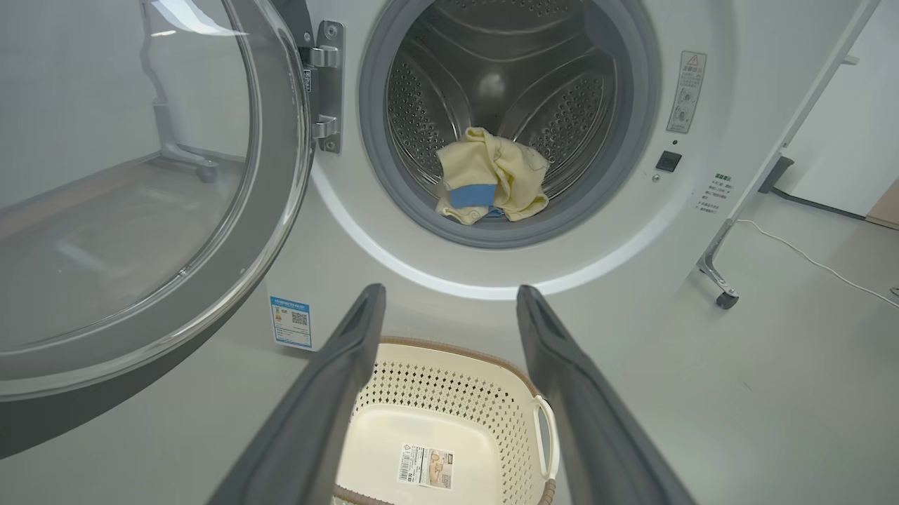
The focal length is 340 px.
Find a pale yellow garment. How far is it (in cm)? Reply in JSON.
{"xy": [482, 160], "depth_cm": 48.6}
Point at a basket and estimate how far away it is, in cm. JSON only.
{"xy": [444, 442], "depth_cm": 55.3}
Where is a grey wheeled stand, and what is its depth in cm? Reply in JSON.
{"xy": [725, 302], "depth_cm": 110.0}
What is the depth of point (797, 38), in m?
0.304
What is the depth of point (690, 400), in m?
0.746
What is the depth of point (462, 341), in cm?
56.0
